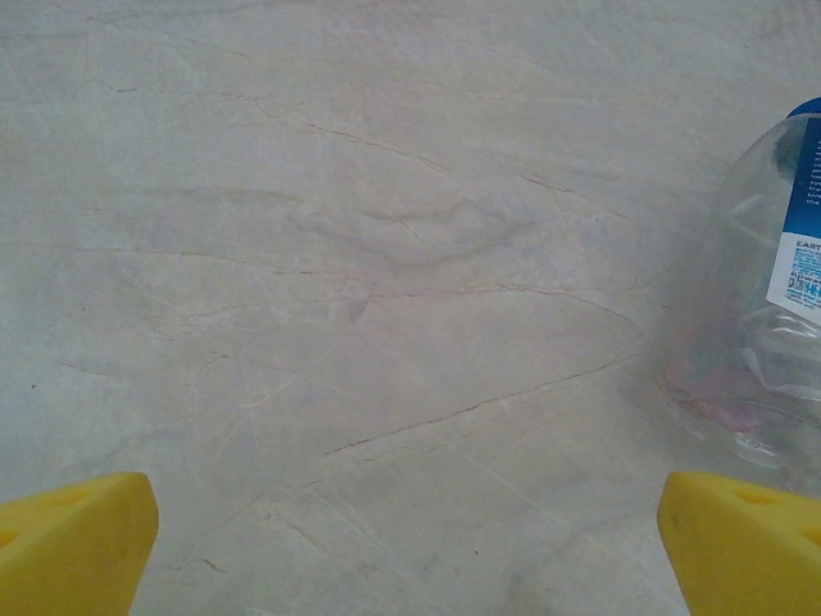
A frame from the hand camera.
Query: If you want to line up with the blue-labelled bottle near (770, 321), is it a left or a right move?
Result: right
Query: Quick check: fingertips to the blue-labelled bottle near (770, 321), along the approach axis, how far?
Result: 1.6 inches
